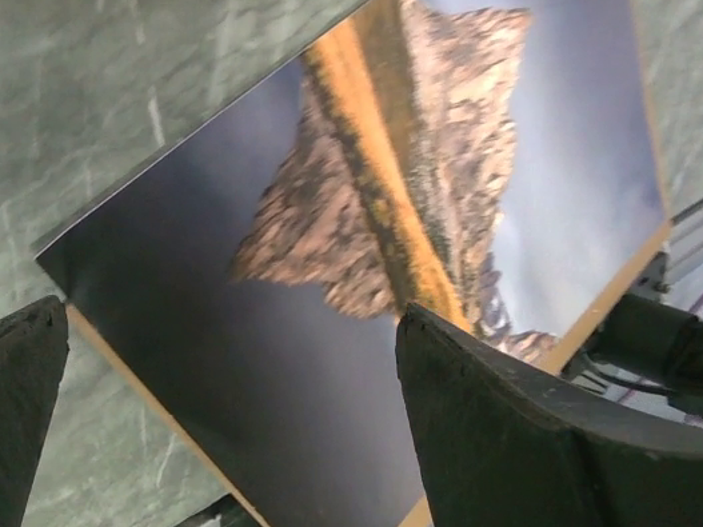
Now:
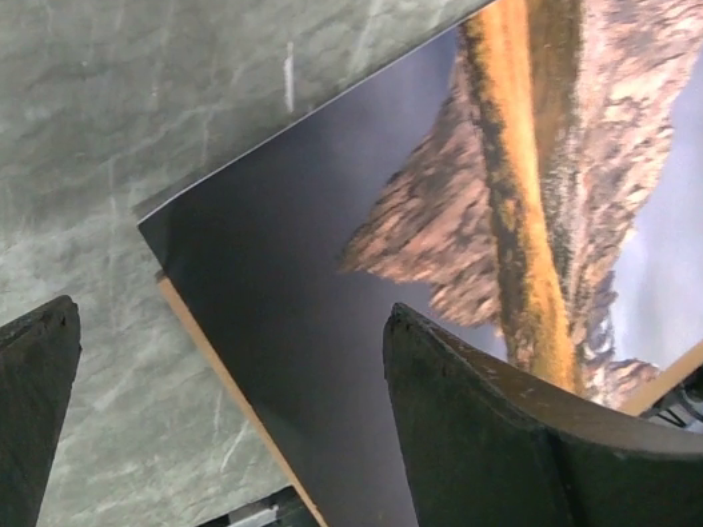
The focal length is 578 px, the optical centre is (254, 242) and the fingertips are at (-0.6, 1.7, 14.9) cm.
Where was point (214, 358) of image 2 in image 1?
[130, 375]
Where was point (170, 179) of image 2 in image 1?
[61, 216]
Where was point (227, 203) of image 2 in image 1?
[116, 230]
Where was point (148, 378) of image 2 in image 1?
[70, 402]
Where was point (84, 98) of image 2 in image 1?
out of view
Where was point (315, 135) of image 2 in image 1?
[187, 162]
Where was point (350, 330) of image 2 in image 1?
[254, 335]
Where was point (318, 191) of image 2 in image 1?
[199, 211]
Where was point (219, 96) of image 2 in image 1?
[94, 139]
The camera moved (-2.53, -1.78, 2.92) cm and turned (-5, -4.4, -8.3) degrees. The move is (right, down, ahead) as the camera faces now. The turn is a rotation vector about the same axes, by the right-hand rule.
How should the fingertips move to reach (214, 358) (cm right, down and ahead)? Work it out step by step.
In image 1: (130, 375)
Lens distortion: small
With the camera's turn undone = (130, 375) rotated by (5, 4.4, 8.3) degrees = (163, 306)
Disparity in y = 306 - 358 = -52 px
Pixels from centre = 306 - 242 = 64 px
Depth = (focal length * move down - pixels from centre * move ahead) / disparity = (578 * (-1.78) - 64 * 2.92) / (-52) = (-1028.84 - 186.88) / (-52) = -1215.72 / (-52) = 23.4 cm
Right of the camera = (x - centre x) * depth / focal length = (214 - 254) * 23.4 / 578 = -1.6 cm
Down from the camera = (y - centre y) * depth / focal length = (358 - 242) * 23.4 / 578 = 4.7 cm
Offset = (right, down, depth) - fingertips = (-1.6, 4.7, 23.4) - (-0.6, 1.7, 14.9) = (-1.0, 3.0, 8.5) cm
If I closed now, would that point be between the fingertips? no
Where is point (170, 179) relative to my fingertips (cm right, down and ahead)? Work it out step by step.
In image 1: (61, 216)
Lens distortion: small
With the camera's turn undone = (61, 216) rotated by (5, 4.4, 8.3) degrees = (117, 142)
Disparity in x = 117 - 170 = -53 px
Pixels from centre = 117 - 254 = -137 px
Depth = (focal length * move right - pixels from centre * move ahead) / disparity = (578 * (-2.53) - (-137) * 2.92) / (-53) = (-1462.34 - (-400.04)) / (-53) = -1062.3 / (-53) = 20.0 cm
Right of the camera = (x - centre x) * depth / focal length = (170 - 254) * 20.0 / 578 = -2.9 cm
Down from the camera = (y - centre y) * depth / focal length = (179 - 242) * 20.0 / 578 = -2.2 cm
Offset = (right, down, depth) - fingertips = (-2.9, -2.2, 20.0) - (-0.6, 1.7, 14.9) = (-2.3, -3.9, 5.1) cm
If I closed now, would that point be between the fingertips? no
